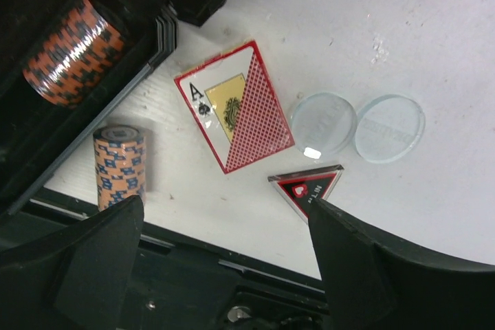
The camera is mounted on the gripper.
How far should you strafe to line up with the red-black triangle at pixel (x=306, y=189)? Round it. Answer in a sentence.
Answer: The left/right displacement of the red-black triangle at pixel (x=306, y=189) relative to the tool tip is 0.08 meters to the right.
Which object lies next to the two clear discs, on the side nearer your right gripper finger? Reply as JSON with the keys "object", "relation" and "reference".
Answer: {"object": "red and black triangle", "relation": "next to", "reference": "clear discs"}
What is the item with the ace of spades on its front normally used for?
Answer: It is a pack of playing cards, normally used for playing card games.
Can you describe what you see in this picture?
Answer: A pack of cards, a stack of orange and black poker chips, two clear discs and a red and black triangle lie on a white surface, with another stack of chips in a black case and my dark gripper fingers at the bottom.
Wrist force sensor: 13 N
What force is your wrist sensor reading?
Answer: 13 N
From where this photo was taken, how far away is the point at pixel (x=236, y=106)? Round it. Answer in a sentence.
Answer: The point at pixel (x=236, y=106) appears at a camera distance of 0.23 meters.
